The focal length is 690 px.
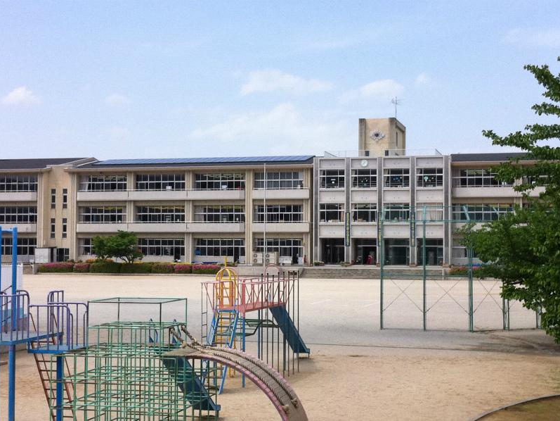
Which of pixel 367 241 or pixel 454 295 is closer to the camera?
pixel 454 295

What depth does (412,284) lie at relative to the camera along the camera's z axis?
47473mm

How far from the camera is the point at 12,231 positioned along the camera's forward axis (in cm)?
1550

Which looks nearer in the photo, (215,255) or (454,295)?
(454,295)

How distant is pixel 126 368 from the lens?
10764 mm

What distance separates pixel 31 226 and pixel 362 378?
205 ft

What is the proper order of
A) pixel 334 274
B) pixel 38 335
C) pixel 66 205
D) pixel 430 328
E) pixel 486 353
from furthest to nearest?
pixel 66 205, pixel 334 274, pixel 430 328, pixel 486 353, pixel 38 335

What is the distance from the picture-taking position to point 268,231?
217 ft

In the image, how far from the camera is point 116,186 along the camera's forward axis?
70617 millimetres

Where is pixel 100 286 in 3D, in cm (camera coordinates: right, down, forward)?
(-1150, 487, 4418)

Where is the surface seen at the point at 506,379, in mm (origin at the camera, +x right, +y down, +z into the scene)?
(4903, 3647, 14979)

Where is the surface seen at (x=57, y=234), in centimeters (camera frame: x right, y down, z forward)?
(-2297, 244, 7149)

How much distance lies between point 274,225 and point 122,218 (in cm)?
1601

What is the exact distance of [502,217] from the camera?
54.3 feet

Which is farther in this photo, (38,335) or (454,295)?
(454,295)

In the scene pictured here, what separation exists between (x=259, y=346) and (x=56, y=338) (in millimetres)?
5672

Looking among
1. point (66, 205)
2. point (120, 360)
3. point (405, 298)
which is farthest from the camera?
point (66, 205)

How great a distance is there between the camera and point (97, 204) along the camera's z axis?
233 ft

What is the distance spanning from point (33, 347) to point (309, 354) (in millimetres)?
8707

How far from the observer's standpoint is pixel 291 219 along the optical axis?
217 ft

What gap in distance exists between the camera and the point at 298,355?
669 inches

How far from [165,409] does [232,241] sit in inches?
2213

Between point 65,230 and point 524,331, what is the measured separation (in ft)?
188
